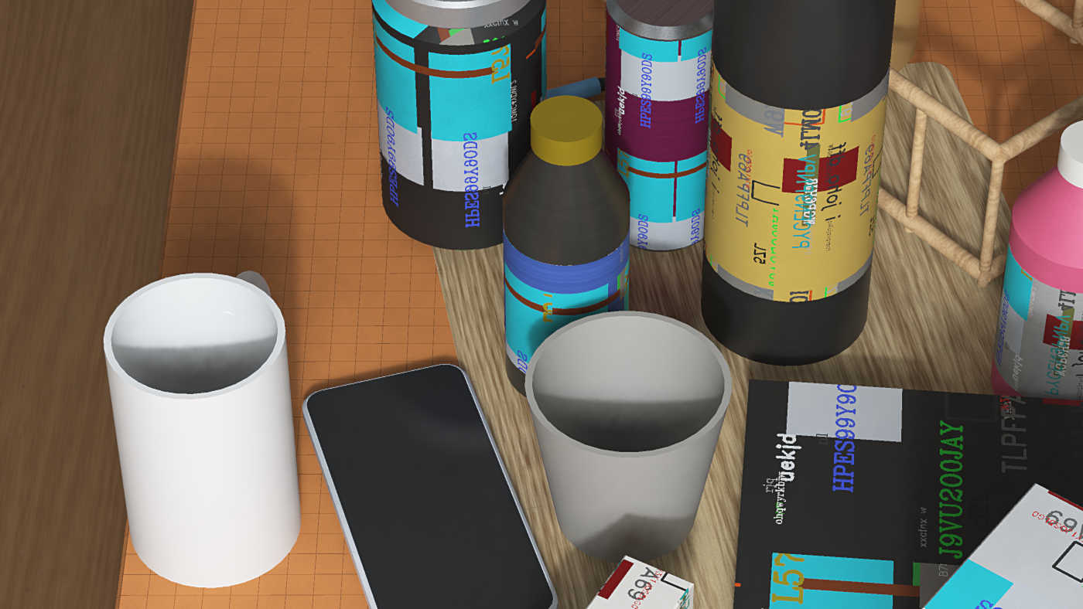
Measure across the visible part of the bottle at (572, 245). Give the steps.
Real size ≈ 5.4 cm
Endpoints: (503, 247), (629, 245)
Size in pixels = √((629 - 503)² + (247 - 245)²) = 126 px
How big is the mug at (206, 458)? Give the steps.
Real size ≈ 13.3 cm
Endpoints: (188, 273), (219, 586)
Size in pixels = √((219 - 188)² + (586 - 273)²) = 315 px
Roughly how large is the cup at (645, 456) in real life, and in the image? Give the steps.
Real size ≈ 10.4 cm
Endpoints: (610, 312), (669, 551)
Size in pixels = √((669 - 610)² + (551 - 312)²) = 246 px
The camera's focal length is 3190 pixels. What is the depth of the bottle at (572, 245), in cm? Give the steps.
Distance from the camera = focal length · real size / size in pixels = 3190 · 5.4 / 126 = 136.7 cm
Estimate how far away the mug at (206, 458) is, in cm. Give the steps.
Distance from the camera = focal length · real size / size in pixels = 3190 · 13.3 / 315 = 134.7 cm
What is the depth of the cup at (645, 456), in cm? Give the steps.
Distance from the camera = focal length · real size / size in pixels = 3190 · 10.4 / 246 = 134.9 cm
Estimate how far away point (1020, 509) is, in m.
1.100
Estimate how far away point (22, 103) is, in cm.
264.5
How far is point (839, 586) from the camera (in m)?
1.293
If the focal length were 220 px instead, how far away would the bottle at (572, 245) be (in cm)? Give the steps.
Distance from the camera = focal length · real size / size in pixels = 220 · 5.4 / 126 = 9.4 cm
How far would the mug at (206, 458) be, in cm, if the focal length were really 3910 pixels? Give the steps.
Distance from the camera = focal length · real size / size in pixels = 3910 · 13.3 / 315 = 165.1 cm
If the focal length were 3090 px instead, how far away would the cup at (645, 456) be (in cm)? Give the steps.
Distance from the camera = focal length · real size / size in pixels = 3090 · 10.4 / 246 = 130.6 cm
